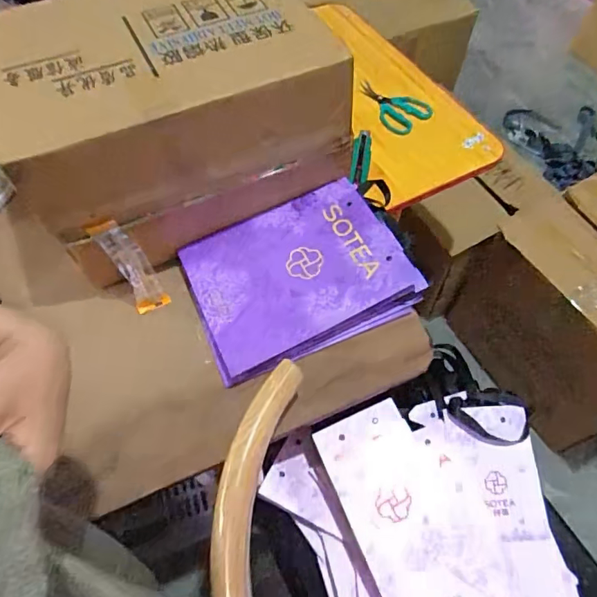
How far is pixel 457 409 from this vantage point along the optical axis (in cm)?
68.3

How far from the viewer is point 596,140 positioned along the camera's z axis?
161.7 cm

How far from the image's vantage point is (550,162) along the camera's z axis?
157.3 centimetres

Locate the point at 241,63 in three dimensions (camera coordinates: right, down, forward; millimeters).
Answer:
(-65, -273, 537)

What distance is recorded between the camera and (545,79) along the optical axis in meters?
1.703

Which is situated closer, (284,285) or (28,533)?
(28,533)

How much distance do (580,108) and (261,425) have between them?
71.10 inches

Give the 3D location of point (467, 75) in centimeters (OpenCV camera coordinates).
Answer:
(70.2, -92.7, 186.8)

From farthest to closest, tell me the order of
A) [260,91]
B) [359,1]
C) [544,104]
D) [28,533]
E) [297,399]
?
[544,104] > [359,1] > [297,399] > [260,91] > [28,533]

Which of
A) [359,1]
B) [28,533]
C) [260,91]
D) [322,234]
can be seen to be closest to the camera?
[28,533]

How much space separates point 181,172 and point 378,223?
27.3 centimetres

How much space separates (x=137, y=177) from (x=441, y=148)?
540 millimetres

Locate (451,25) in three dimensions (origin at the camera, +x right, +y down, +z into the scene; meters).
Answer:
(0.431, -0.770, 1.267)

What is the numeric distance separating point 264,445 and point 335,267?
9.71 inches

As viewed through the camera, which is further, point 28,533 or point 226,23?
point 226,23

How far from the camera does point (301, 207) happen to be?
679 mm

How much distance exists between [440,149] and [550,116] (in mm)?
1194

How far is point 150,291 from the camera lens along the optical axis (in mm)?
640

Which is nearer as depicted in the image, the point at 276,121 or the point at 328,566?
the point at 276,121

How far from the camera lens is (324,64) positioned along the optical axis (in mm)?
527

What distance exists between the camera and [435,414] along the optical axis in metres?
0.692

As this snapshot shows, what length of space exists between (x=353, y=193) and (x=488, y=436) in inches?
15.71

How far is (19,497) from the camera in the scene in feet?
0.848
